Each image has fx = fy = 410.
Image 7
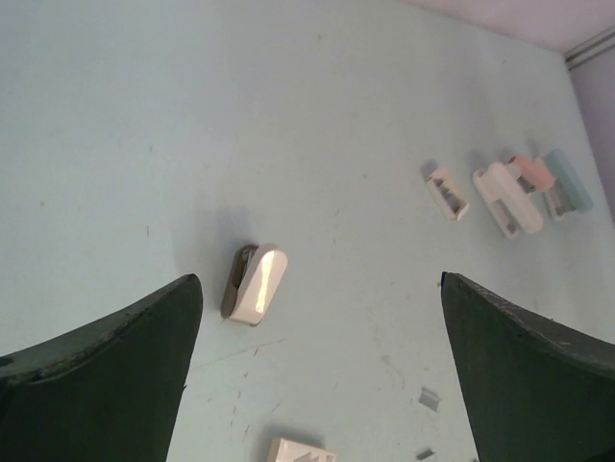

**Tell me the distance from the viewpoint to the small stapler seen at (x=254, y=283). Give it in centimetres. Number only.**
30.3

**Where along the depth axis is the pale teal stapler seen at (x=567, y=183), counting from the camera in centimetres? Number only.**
59.7

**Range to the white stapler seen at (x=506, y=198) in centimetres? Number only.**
51.9

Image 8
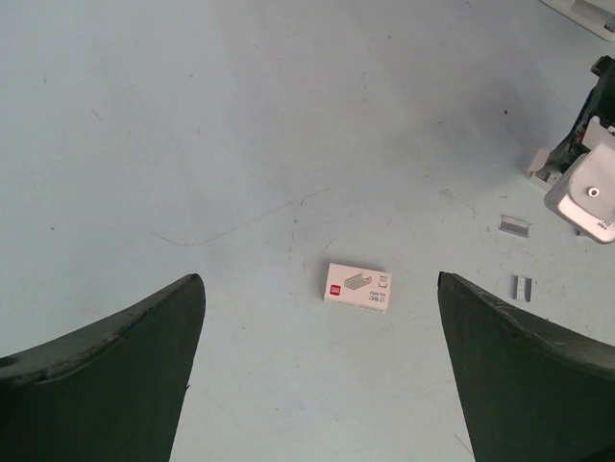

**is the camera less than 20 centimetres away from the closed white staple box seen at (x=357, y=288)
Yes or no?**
No.

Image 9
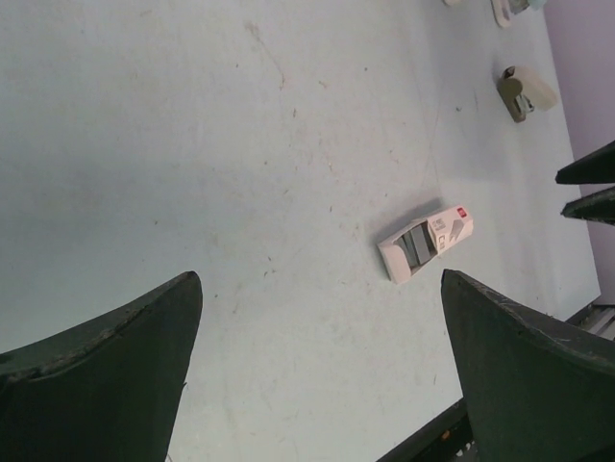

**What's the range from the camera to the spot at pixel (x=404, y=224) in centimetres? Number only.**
31.0

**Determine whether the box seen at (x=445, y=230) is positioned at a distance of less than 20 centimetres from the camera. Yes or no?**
No.

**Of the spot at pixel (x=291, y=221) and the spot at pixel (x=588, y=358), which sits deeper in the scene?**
spot at pixel (x=291, y=221)

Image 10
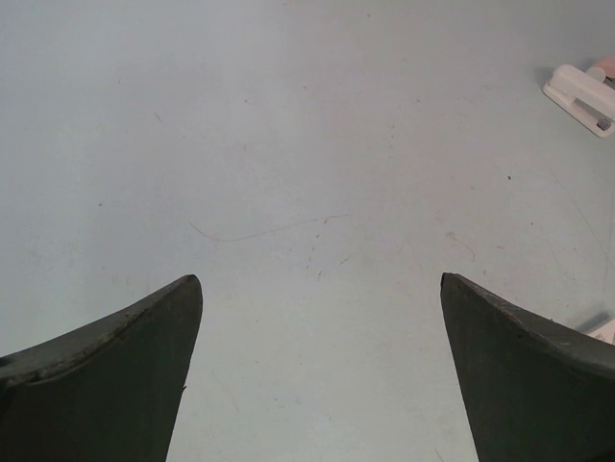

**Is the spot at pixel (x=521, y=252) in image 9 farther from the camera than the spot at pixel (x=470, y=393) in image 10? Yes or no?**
Yes.

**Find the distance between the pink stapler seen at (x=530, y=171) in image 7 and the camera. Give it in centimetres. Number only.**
55.9

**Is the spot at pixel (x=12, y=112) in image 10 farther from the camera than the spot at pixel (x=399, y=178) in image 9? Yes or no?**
Yes.

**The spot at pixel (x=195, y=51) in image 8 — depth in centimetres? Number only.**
44.5

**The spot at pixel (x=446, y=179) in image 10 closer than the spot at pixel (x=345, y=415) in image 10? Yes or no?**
No.

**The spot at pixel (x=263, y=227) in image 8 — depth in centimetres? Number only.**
38.4

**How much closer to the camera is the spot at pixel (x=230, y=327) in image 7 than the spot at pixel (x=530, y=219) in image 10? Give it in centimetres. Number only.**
12.6

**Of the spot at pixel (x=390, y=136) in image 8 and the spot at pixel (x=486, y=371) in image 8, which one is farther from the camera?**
spot at pixel (x=390, y=136) in image 8

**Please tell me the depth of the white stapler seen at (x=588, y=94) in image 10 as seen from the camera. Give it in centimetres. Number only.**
49.8

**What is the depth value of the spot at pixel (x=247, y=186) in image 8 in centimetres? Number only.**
39.7

